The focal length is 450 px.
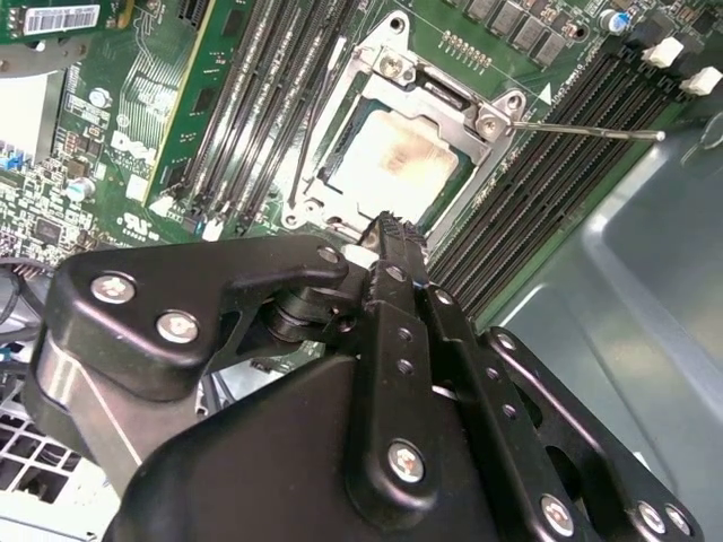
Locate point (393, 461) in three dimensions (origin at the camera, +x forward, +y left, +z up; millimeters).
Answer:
(61, -5, -26)

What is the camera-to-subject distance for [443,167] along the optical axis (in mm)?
189

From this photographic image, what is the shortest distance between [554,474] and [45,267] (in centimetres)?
24.6

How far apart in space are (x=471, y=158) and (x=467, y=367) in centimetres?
11.8

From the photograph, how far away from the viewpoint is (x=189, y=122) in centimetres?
16.7

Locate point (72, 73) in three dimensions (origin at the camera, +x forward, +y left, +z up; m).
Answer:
(0.179, 0.116, 0.079)

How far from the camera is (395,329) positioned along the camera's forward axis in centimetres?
9.2

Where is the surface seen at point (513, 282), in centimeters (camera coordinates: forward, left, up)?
(22.7, -7.8, -0.7)

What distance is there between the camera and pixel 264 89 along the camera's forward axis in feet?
0.58

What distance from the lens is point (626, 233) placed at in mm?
189

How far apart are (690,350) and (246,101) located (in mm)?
182

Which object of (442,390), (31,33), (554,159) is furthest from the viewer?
(554,159)

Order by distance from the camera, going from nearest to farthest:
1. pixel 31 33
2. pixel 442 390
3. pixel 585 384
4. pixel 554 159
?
pixel 442 390
pixel 31 33
pixel 585 384
pixel 554 159

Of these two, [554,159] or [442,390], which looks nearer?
[442,390]

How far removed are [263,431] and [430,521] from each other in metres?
0.03

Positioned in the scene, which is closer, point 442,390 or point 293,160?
point 442,390

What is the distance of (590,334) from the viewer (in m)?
0.18

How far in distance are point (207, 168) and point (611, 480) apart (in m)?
0.18

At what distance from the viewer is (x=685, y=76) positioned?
0.522 ft

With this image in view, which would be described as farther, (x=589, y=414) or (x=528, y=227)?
(x=528, y=227)

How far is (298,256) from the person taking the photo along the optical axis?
106 mm

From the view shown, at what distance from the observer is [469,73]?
0.17 m

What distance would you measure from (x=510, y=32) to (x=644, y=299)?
0.11 metres
